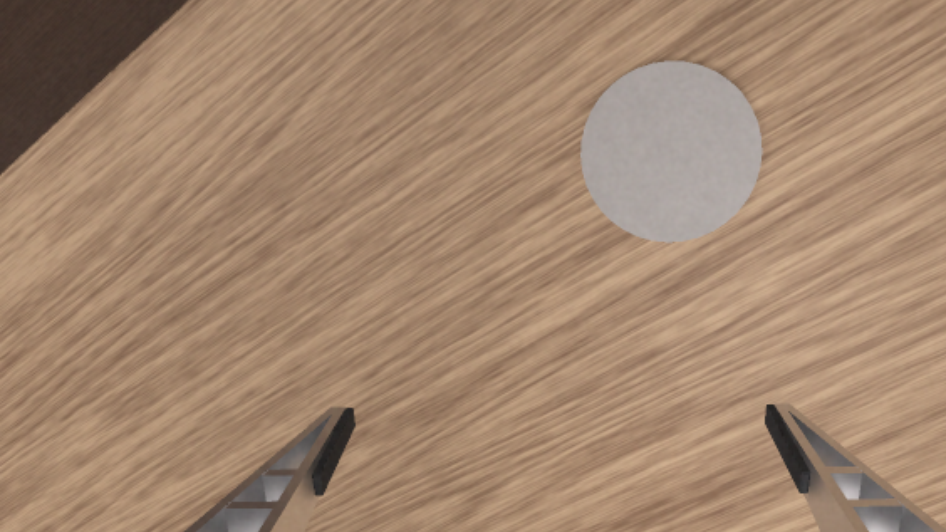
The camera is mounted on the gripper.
gripper lateral delta to the coaster at (671, 151): 5.5 centimetres right
the coaster at (671, 151) depth along approach from the fingertips: 21.8 centimetres
Up or down in image to aim the jaws at the coaster at (671, 151): up
pre-approach TCP alignment for the surface at (262, 62): 15.7 centimetres left and 5.5 centimetres up
the surface at (138, 453) vs the surface at (782, 247) nearest fingers: the surface at (782, 247)
